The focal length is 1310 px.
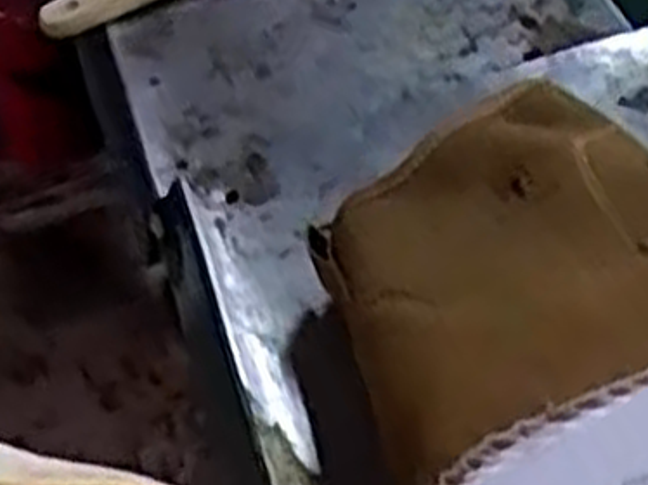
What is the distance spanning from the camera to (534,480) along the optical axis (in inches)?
15.38

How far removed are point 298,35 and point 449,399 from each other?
29.7cm

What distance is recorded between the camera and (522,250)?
0.416 meters

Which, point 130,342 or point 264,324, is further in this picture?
point 130,342

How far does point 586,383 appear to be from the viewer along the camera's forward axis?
0.374 m

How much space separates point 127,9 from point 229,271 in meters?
0.202

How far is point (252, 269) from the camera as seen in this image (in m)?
0.519

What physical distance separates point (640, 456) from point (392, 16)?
0.980 feet

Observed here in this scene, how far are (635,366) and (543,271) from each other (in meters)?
0.045

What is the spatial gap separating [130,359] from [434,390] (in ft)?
2.154

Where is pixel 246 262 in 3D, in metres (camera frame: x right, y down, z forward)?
(-0.031, 0.008, 0.522)

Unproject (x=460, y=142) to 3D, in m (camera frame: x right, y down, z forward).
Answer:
(0.049, -0.036, 0.472)

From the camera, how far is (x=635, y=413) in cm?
38.2

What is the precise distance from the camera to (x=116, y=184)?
37.86 inches

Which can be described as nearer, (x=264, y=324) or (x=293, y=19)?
(x=264, y=324)

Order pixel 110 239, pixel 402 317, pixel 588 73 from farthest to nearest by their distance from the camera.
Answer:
pixel 110 239 > pixel 588 73 > pixel 402 317

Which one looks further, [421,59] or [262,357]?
[421,59]

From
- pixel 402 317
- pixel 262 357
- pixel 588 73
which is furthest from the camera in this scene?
pixel 588 73

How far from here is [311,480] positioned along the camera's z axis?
1.505 ft

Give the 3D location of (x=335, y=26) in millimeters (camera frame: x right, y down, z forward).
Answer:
(6, -106, 641)

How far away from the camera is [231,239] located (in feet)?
1.727

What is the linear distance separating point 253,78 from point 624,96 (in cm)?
16.6

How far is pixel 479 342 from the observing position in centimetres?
39.2
